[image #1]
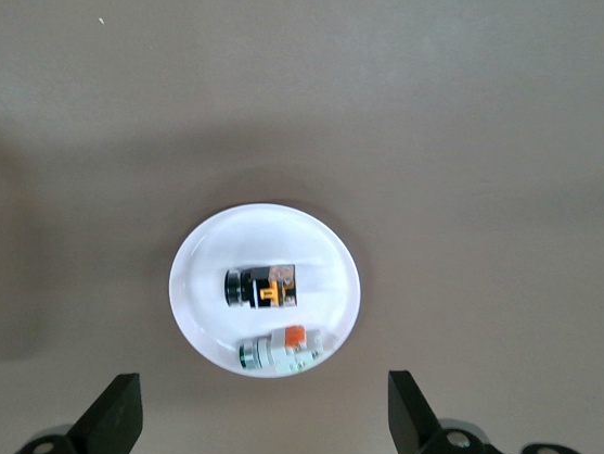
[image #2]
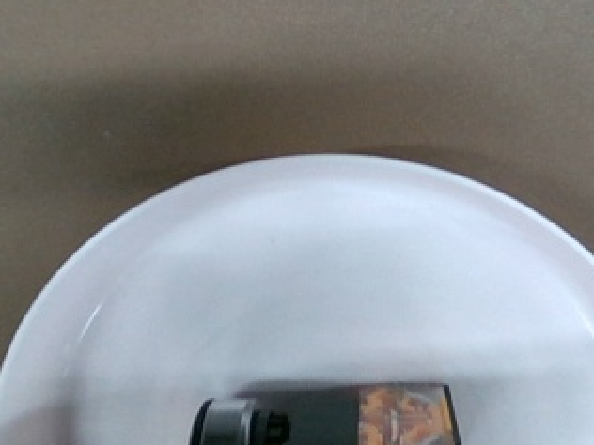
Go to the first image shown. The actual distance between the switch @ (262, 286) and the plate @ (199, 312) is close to 8.7 centimeters.
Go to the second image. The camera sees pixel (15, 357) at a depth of 19.3 centimeters.
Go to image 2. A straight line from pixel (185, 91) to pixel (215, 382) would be 8.0 centimeters long.
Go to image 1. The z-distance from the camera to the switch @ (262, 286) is 38.1 centimeters.
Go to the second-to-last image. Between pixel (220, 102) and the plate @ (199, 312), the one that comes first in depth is pixel (220, 102).
